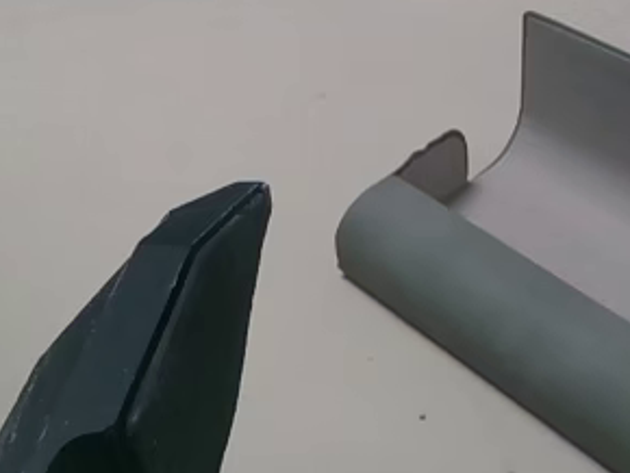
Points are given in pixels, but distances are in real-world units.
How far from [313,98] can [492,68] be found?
71mm

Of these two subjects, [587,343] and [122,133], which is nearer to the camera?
[587,343]

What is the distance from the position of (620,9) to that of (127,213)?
0.742ft

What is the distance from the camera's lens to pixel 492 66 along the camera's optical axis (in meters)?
0.32

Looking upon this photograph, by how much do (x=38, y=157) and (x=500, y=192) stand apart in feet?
0.49

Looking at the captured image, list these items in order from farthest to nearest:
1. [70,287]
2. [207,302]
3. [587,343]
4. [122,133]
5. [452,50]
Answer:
[452,50]
[122,133]
[70,287]
[587,343]
[207,302]

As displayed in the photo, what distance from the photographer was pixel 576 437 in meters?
0.20

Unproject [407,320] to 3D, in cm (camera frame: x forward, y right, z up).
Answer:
(23.2, 2.5, -2.2)

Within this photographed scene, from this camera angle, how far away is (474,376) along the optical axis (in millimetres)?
219

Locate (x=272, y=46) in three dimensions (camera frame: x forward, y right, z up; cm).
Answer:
(33.4, -1.7, 7.4)

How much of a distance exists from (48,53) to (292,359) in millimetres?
174

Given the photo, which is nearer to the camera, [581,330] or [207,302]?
[207,302]

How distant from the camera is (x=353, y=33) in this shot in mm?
341

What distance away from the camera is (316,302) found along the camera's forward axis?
23.8cm

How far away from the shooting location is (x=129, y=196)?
270 mm

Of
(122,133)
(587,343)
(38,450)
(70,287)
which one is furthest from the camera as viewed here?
(122,133)

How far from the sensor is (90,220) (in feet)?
0.86

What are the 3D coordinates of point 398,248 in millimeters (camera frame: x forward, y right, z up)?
(226, 22, -3)

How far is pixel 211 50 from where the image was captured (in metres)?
0.33

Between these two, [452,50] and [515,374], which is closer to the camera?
[515,374]

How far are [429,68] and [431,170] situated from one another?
82mm

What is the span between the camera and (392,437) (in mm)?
207

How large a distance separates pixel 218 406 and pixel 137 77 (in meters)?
0.23
